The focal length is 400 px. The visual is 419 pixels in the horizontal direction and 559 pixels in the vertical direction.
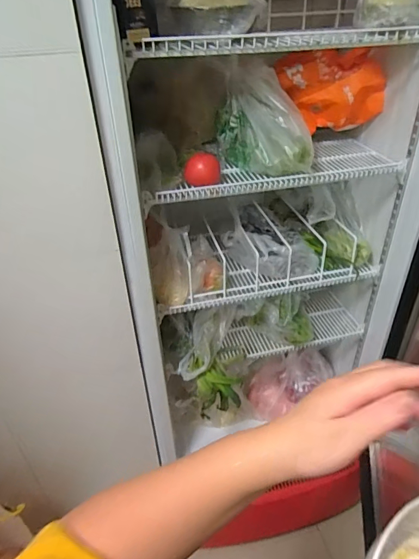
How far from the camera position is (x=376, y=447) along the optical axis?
1174 millimetres

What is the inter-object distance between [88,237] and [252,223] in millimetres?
432

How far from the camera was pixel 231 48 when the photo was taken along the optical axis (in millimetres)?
634

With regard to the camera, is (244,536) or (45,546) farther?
(244,536)

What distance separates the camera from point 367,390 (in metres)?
0.295

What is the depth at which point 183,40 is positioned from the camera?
24.23 inches

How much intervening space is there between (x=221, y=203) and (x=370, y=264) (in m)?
0.416

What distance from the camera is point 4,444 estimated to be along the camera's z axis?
3.353 feet

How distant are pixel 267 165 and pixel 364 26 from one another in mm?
289

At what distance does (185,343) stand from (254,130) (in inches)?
20.17

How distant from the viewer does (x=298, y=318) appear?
1.044m

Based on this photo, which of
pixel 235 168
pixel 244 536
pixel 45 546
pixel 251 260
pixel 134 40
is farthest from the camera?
pixel 244 536

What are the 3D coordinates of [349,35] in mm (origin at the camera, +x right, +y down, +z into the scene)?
(235, -409, 673)

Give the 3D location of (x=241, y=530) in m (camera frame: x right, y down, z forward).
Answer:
(0.109, 0.856, 1.371)

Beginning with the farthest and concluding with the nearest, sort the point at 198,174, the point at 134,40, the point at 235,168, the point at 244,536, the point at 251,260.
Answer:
the point at 244,536 → the point at 251,260 → the point at 235,168 → the point at 198,174 → the point at 134,40

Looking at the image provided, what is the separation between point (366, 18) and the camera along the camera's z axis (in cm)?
71.2

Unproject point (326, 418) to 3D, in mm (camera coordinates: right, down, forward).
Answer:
(86, 102, 296)

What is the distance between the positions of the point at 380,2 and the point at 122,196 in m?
0.552

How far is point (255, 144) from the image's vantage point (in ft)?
2.637

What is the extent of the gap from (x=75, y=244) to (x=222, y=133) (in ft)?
1.294

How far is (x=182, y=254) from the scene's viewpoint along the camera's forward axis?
0.866 meters

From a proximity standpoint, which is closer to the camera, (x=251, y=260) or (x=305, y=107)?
(x=305, y=107)

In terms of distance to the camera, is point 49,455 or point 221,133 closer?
point 221,133
